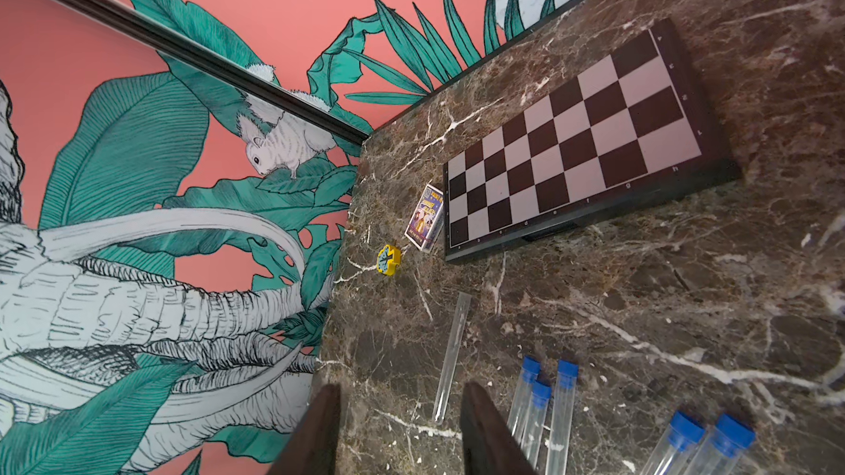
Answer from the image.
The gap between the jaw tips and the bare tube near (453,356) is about 0.33 m.
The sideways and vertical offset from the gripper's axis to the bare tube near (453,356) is 0.07 m right and 0.24 m down.
